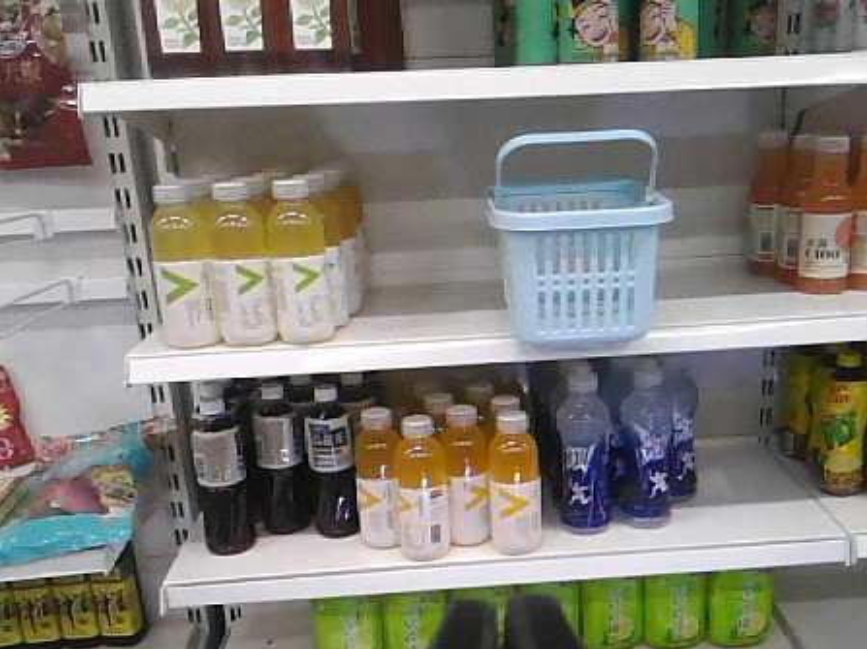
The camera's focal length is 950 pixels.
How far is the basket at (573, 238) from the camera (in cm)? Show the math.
Actual size ≈ 16.1 cm
Opposite edges: (500, 242), (659, 234)
Size in the image = sqrt((659 - 500)^2 + (242 - 234)^2) = 159 px
Depth = focal length * actual size / size in the image = 950 * 16.1 / 159 = 96.2 cm
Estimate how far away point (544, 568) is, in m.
1.130
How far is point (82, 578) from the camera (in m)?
1.509
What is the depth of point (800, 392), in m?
1.349
